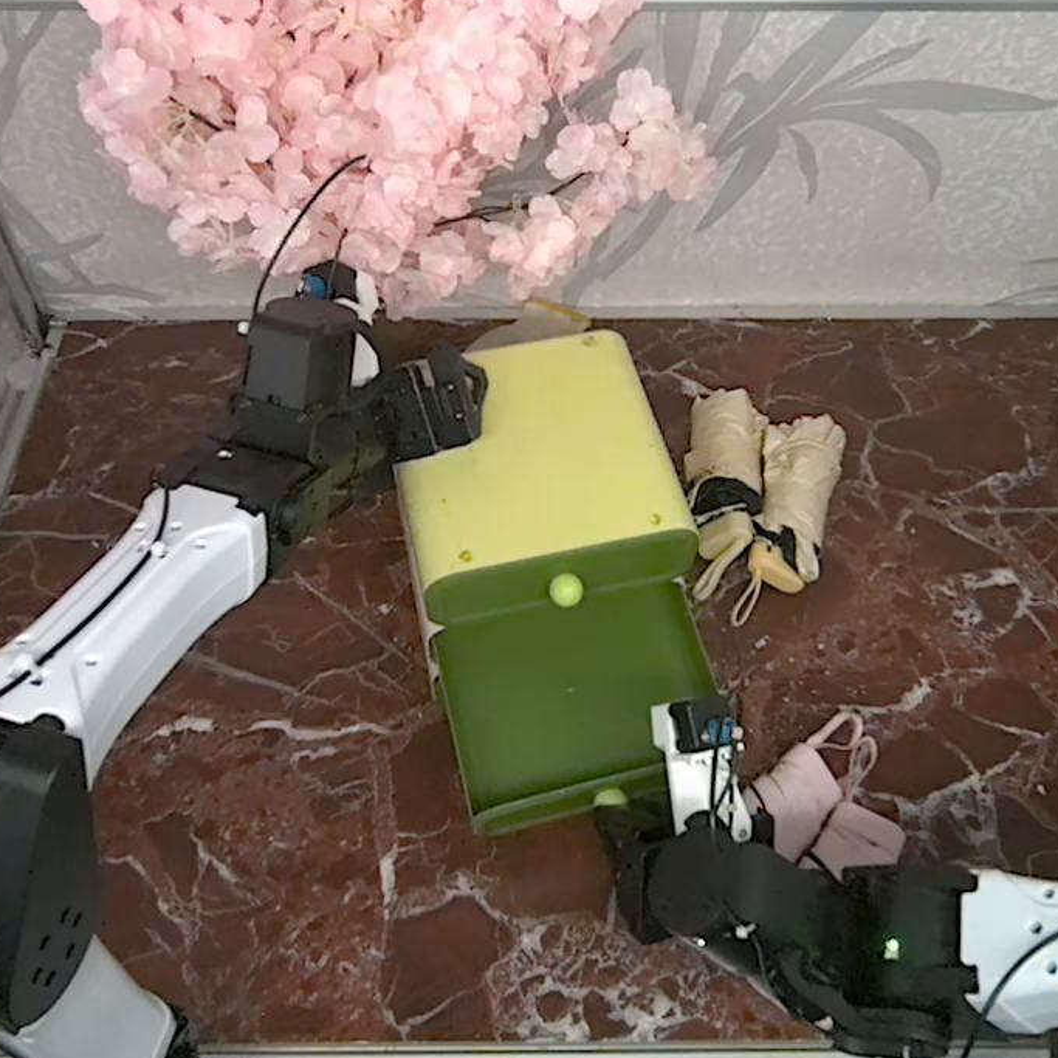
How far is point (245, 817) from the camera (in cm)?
88.6
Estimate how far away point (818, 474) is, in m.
1.051
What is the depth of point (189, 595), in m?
0.565
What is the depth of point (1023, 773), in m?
0.912
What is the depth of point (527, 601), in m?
0.804
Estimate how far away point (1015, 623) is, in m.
1.000
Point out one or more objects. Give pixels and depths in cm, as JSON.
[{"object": "pink cherry blossom tree", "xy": [386, 33], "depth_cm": 71.3}]
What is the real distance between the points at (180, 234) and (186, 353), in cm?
47.3
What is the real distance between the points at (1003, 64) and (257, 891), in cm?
95.4
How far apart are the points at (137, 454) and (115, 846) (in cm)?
39.1
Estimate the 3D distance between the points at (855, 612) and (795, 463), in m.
0.141
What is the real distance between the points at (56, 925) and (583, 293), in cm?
89.6
